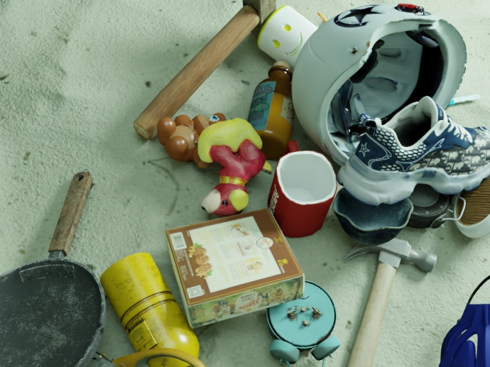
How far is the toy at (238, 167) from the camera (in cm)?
89.8
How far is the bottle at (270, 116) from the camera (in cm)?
98.0
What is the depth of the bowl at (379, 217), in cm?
89.1
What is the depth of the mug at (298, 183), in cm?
89.9
